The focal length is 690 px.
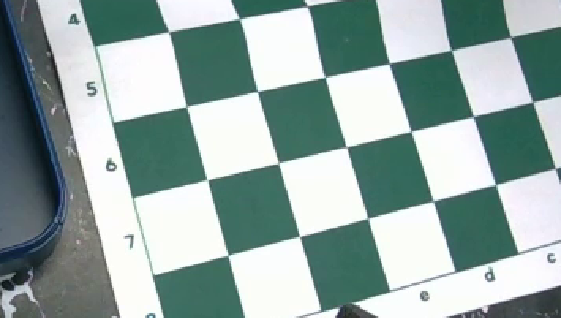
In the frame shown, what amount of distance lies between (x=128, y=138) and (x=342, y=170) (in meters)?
0.107

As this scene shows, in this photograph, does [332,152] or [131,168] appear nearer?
[131,168]

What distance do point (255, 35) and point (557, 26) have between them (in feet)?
0.566

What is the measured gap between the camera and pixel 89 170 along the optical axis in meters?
0.308

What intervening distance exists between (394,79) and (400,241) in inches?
3.28

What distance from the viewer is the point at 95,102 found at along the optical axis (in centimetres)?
31.7

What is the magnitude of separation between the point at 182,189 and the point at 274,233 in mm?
49

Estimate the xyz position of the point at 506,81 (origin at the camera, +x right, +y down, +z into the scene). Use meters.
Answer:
(0.115, -0.039, 0.397)

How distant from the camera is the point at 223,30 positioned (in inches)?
13.73

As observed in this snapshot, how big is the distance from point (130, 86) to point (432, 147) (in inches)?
6.16

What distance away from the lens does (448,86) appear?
38.4cm

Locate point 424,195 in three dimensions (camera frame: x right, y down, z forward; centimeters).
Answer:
(7.0, 1.9, 36.3)

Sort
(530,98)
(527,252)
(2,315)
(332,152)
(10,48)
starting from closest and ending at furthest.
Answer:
(2,315), (10,48), (332,152), (527,252), (530,98)

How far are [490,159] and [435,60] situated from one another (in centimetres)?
5.8

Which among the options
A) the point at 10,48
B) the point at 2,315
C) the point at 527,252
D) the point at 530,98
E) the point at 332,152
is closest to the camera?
the point at 2,315

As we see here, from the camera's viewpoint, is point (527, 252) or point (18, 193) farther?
point (527, 252)

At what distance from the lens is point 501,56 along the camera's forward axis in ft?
1.312

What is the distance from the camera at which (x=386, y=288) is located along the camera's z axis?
13.52 inches

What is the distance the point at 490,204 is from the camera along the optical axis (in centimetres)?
37.5

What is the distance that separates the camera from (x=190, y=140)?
328 millimetres

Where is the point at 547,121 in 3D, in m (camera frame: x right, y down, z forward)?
(0.137, -0.018, 0.400)

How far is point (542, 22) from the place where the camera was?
414 mm
